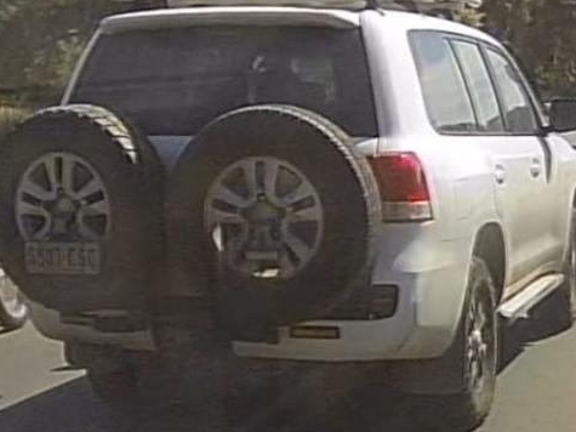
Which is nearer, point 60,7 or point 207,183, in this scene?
point 207,183

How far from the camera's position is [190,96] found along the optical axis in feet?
28.3

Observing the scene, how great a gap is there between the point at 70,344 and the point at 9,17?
40.6 m

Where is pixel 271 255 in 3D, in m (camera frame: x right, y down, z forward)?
(-0.07, 0.17, 7.83)

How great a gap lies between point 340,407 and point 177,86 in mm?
1911

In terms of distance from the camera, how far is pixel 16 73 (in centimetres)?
4778

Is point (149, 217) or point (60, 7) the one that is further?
point (60, 7)

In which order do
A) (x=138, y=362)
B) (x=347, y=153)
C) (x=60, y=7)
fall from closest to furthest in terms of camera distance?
(x=347, y=153) → (x=138, y=362) → (x=60, y=7)

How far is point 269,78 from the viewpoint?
850cm

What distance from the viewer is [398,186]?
8010 millimetres

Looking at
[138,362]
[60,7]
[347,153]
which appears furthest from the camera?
[60,7]

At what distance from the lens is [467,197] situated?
8652 millimetres

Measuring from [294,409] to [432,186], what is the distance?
176cm

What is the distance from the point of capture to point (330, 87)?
8.35 meters

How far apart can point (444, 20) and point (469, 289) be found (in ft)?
6.87

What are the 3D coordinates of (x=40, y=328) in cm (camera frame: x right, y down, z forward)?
(-117, 53, 884)

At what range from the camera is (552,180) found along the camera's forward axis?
438 inches

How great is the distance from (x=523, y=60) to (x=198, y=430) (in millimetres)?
55818

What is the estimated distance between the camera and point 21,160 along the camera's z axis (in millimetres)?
8232

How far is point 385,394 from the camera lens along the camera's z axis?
376 inches

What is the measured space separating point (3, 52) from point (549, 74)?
3219cm

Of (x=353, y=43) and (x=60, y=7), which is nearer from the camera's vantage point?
(x=353, y=43)

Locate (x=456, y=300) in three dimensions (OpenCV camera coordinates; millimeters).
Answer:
(767, 383, 8411)
